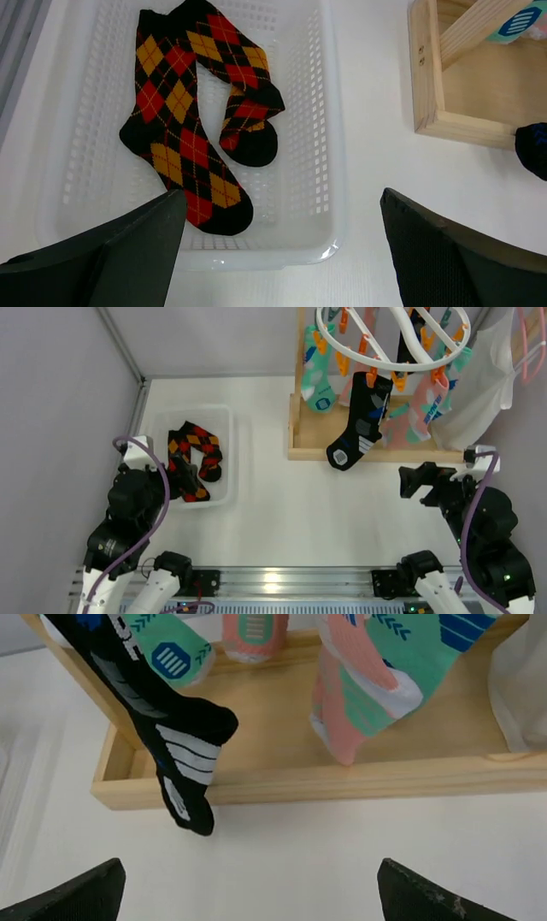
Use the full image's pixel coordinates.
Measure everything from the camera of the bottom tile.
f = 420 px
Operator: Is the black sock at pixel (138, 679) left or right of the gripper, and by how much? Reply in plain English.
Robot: The arm's lateral step to align the jaws with the black sock at pixel (138, 679) is 6.6cm to the left.
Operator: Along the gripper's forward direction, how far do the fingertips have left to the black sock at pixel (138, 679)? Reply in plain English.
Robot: Along the gripper's pointing direction, the black sock at pixel (138, 679) lies ahead of the fingertips by 13.1cm.
